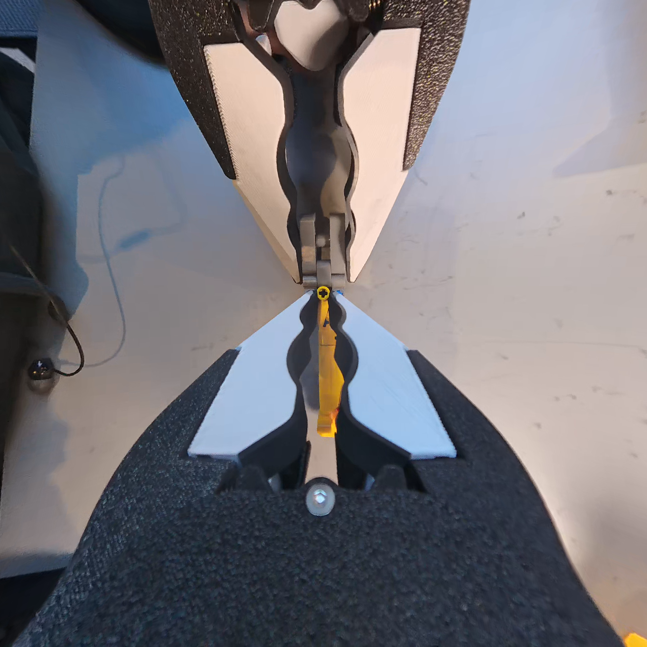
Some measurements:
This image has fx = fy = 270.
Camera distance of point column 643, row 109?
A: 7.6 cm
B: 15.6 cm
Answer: B
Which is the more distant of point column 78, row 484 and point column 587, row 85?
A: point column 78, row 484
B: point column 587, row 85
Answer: A
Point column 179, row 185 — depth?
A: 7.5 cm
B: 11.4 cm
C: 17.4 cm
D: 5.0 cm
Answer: C
